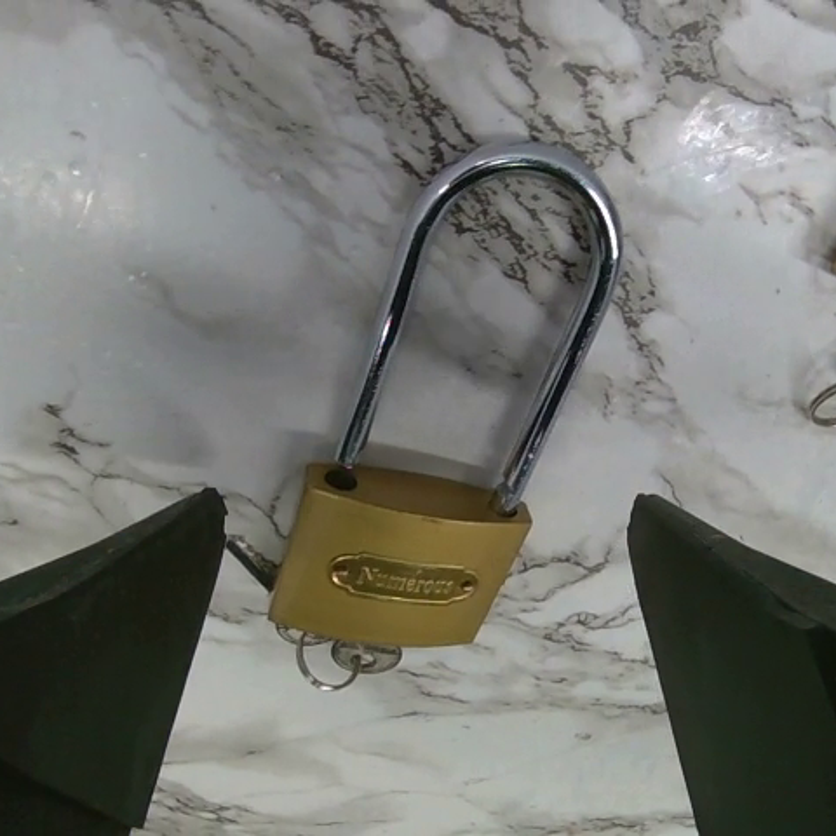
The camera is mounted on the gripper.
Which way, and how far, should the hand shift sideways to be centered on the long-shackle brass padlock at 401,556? The off-center distance of the long-shackle brass padlock at 401,556 from the gripper centerline is 6 mm left.
